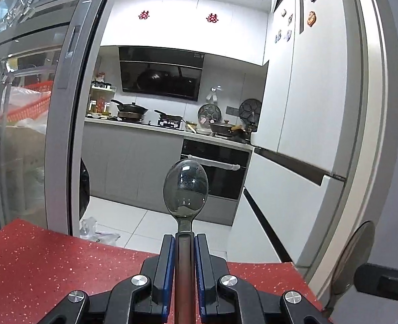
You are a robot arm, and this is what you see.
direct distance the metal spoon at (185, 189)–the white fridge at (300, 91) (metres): 0.77
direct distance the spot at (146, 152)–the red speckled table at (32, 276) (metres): 1.62
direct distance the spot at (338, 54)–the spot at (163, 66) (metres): 1.93
